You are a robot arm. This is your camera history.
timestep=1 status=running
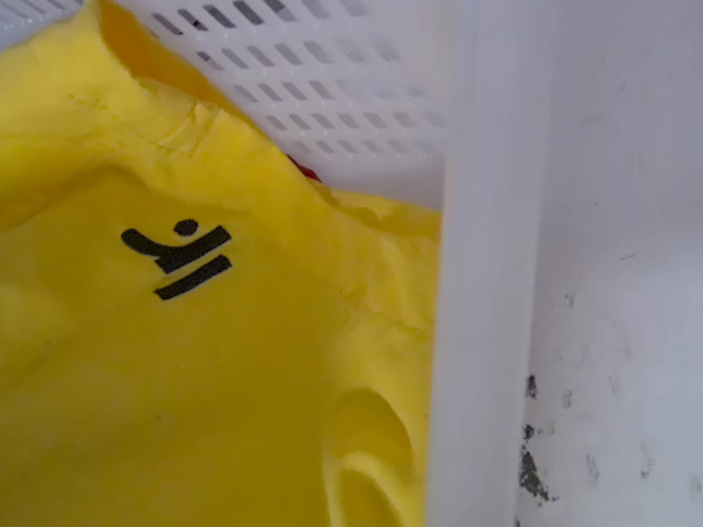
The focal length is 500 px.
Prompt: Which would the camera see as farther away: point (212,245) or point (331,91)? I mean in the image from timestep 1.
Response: Point (212,245)

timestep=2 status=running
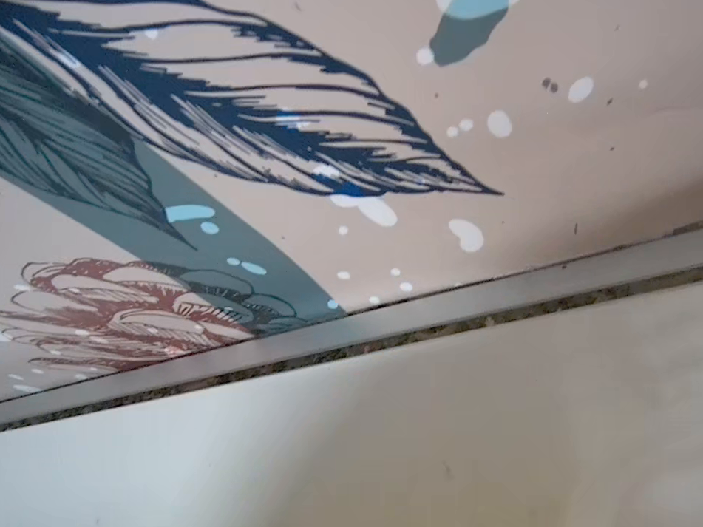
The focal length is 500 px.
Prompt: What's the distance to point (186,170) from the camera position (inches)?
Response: 11.2 inches

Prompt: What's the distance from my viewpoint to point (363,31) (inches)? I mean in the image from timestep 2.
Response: 8.1 inches

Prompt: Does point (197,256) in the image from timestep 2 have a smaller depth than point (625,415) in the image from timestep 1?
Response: No

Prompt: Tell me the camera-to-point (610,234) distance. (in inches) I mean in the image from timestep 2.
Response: 10.9 inches

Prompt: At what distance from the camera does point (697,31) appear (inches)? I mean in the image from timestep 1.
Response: 6.3 inches

